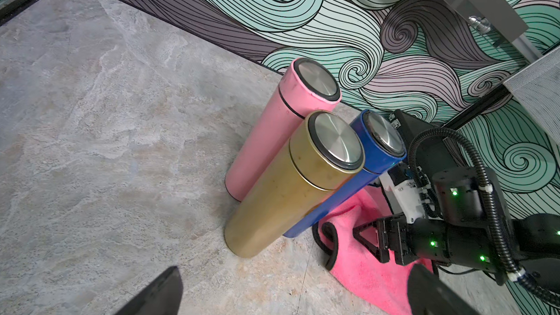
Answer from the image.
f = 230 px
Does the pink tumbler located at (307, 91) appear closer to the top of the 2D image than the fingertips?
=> yes
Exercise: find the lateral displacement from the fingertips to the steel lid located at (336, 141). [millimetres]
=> right 34
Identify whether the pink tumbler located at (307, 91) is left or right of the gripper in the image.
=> right
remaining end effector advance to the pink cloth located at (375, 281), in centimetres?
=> 18.8
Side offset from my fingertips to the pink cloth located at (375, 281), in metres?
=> right 0.139
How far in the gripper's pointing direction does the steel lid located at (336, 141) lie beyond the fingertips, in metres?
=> 0.105
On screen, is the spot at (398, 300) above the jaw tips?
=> no
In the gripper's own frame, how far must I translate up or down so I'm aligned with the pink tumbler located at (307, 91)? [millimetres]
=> up 28
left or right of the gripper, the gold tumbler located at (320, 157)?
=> right
